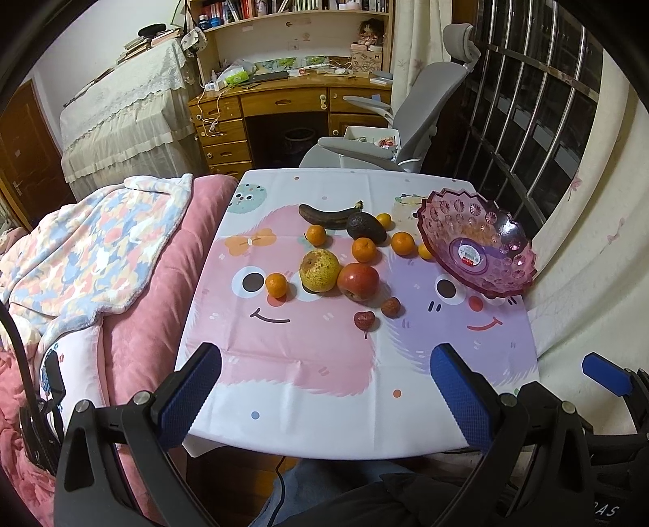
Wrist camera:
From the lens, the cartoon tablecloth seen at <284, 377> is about 356 mm away.
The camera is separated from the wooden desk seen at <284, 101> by 1117 mm.
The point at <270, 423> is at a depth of 316 mm.
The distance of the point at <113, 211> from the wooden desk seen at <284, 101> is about 1036 mm.
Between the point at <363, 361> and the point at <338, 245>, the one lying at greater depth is the point at <338, 245>.
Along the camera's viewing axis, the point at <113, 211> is 801 mm out.
